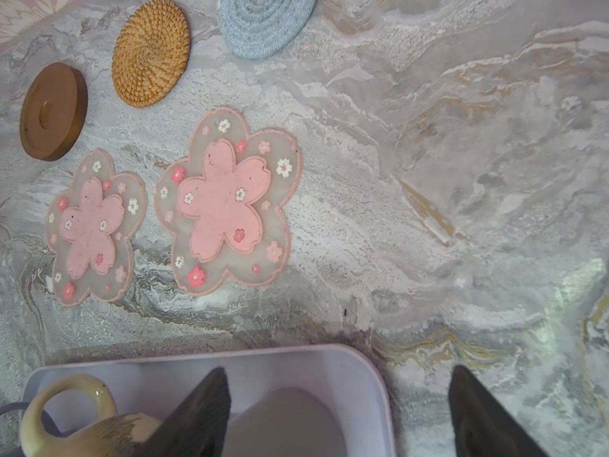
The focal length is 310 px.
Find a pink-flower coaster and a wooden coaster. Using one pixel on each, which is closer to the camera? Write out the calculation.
Pink-flower coaster: at (224, 191), depth: about 26.9 cm
Wooden coaster: at (150, 55), depth: about 32.0 cm
Depths: 26.9 < 32.0
Closer to the camera: pink-flower coaster
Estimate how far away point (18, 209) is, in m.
0.39
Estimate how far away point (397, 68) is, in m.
0.23
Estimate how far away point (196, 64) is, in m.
0.30
